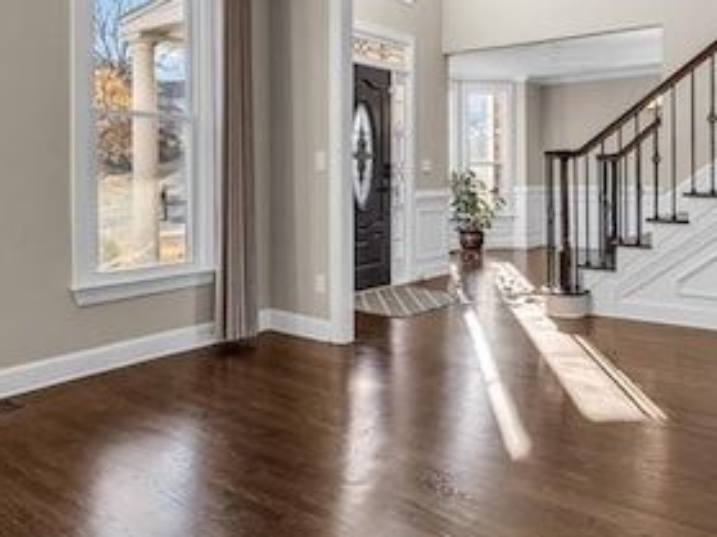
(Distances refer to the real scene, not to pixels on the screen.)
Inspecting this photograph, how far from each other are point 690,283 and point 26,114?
179 inches

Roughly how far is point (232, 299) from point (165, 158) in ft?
3.23

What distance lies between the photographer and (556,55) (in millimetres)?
8277

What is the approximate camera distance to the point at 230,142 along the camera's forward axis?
4419 millimetres

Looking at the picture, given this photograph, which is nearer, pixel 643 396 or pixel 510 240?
pixel 643 396

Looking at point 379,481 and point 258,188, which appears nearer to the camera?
point 379,481

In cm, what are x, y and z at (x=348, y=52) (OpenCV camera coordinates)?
(-8, -142, 460)

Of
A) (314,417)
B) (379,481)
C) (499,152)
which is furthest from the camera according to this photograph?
(499,152)

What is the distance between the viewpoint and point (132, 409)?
11.0 feet

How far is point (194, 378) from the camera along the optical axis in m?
3.86

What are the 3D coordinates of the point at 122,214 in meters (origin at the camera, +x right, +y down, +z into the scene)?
(-1.37, -0.32, 4.01)

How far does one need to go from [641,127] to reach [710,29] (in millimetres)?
2178

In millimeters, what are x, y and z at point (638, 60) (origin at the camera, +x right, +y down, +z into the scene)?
(3248, -2500, 8705)

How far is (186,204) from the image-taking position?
446 cm

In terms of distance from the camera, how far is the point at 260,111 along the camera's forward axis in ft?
15.8

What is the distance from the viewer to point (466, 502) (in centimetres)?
256

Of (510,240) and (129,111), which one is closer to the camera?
(129,111)

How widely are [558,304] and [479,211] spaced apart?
338 centimetres

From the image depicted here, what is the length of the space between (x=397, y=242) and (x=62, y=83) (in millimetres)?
4381

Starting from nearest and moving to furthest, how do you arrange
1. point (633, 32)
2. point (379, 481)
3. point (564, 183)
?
point (379, 481), point (564, 183), point (633, 32)

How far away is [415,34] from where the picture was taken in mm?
7334

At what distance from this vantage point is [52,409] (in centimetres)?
329

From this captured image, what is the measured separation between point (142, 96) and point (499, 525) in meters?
2.99
